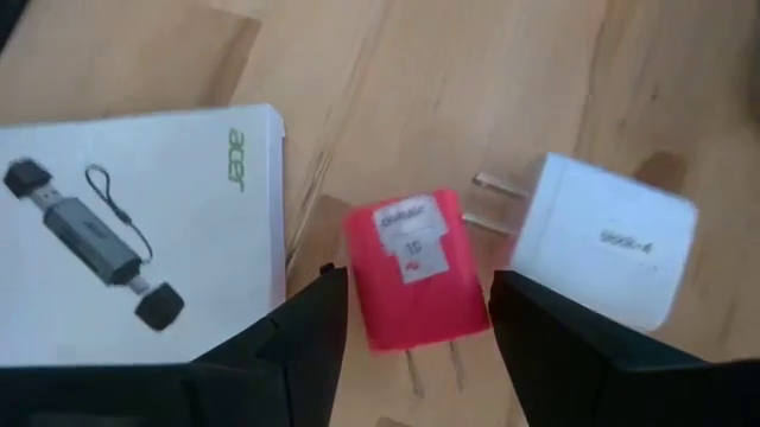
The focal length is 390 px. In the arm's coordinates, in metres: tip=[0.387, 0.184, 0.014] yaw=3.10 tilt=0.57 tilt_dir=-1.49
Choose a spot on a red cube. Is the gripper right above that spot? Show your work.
Red cube: at (415, 272)
Going straight down, the gripper lands at: (424, 281)
Offset right in the image ≈ -0.003 m
Offset up in the image ≈ 0.002 m
Image right, in the arm's axes = (cos(yaw), sin(yaw)) = (cos(3.10), sin(3.10)) = (-0.999, 0.042)
Image up, in the arm's axes = (-sin(yaw), cos(yaw)) = (-0.042, -0.999)
Move = offset right × image right + offset up × image up = -0.003 × (-0.999, 0.042) + 0.002 × (-0.042, -0.999) = (0.003, -0.002) m
Target = tip + move = (0.387, 0.184) + (0.003, -0.002) = (0.390, 0.182) m
Length of the move = √(0.003² + (-0.002)²) = 0.004 m
Lined up (within 0.02 m)? 0.004 < 0.02, so yes
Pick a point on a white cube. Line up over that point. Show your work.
White cube: at (606, 256)
Going straight down, the gripper lands at: (424, 281)
Offset right in the image ≈ 0.049 m
Offset up in the image ≈ 0.006 m
Image right, in the arm's axes = (cos(yaw), sin(yaw)) = (cos(3.10), sin(3.10)) = (-0.999, 0.042)
Image up, in the arm's axes = (-sin(yaw), cos(yaw)) = (-0.042, -0.999)
Move = offset right × image right + offset up × image up = 0.049 × (-0.999, 0.042) + 0.006 × (-0.042, -0.999) = (-0.049, -0.004) m
Target = tip + move = (0.387, 0.184) + (-0.049, -0.004) = (0.338, 0.180) m
Length of the move = √((-0.049)² + (-0.004)²) = 0.049 m
Lined up before moving (within 0.02 m)? 0.049 ≥ 0.02, so no
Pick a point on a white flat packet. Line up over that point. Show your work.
White flat packet: at (131, 248)
Going straight down, the gripper lands at: (424, 281)
Offset right in the image ≈ -0.090 m
Offset up in the image ≈ 0.009 m
Image right, in the arm's axes = (cos(yaw), sin(yaw)) = (cos(3.10), sin(3.10)) = (-0.999, 0.042)
Image up, in the arm's axes = (-sin(yaw), cos(yaw)) = (-0.042, -0.999)
Move = offset right × image right + offset up × image up = -0.090 × (-0.999, 0.042) + 0.009 × (-0.042, -0.999) = (0.090, -0.013) m
Target = tip + move = (0.387, 0.184) + (0.090, -0.013) = (0.477, 0.171) m
Length of the move = √(0.090² + (-0.013)²) = 0.091 m
Lined up before moving (within 0.02 m)? 0.091 ≥ 0.02, so no
